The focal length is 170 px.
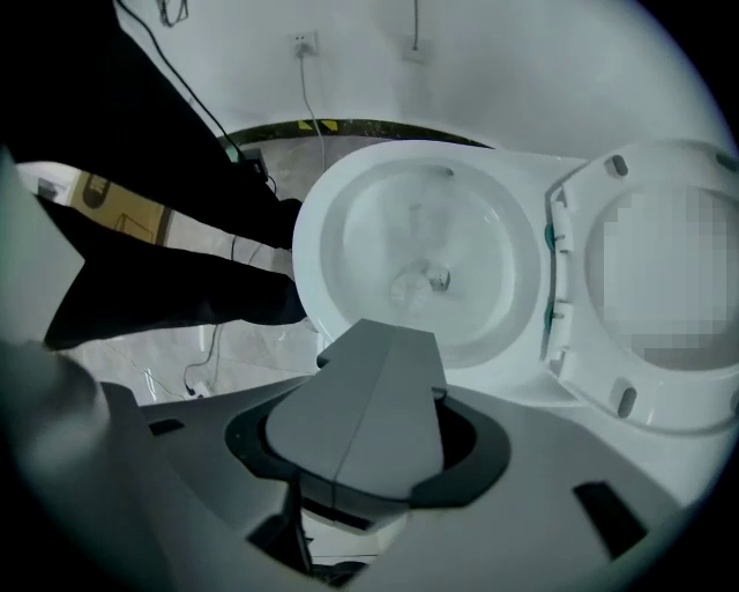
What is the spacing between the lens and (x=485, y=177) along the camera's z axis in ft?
0.746

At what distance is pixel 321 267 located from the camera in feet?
0.688

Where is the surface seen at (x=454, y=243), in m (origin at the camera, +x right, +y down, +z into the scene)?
(0.193, -0.118, 0.372)

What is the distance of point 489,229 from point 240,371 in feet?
3.153

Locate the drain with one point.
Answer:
(422, 278)

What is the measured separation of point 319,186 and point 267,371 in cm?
69.9

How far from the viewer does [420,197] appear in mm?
298

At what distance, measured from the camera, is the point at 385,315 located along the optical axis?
0.325 m

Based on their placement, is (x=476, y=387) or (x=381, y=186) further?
(x=381, y=186)

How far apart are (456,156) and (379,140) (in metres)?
0.613

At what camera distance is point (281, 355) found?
2.015ft

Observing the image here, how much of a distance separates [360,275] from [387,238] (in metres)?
0.096

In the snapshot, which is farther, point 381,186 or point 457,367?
point 381,186

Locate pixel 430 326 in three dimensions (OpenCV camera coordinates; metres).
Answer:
(0.117, 0.063, 0.329)

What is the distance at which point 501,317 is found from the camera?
27.6cm

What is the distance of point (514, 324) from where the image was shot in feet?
0.799

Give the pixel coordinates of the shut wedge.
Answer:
[373,389]

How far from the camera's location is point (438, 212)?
1.054ft

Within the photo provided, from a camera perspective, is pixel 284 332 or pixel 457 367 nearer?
pixel 457 367
